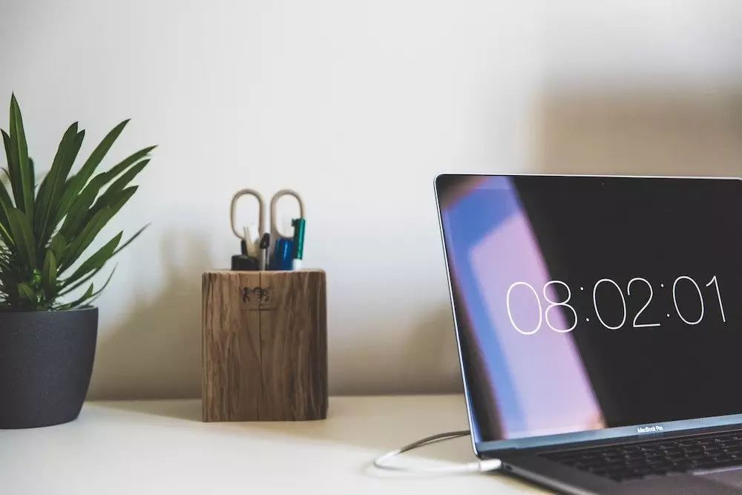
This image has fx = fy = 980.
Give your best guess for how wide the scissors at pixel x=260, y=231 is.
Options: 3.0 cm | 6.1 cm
6.1 cm

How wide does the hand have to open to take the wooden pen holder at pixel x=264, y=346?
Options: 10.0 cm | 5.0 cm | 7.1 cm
10.0 cm

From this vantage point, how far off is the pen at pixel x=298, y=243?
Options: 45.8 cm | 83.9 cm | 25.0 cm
83.9 cm

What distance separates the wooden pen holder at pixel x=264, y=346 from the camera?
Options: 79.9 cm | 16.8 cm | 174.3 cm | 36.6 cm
79.9 cm

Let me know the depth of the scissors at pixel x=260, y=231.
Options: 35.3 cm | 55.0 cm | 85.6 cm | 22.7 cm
85.6 cm

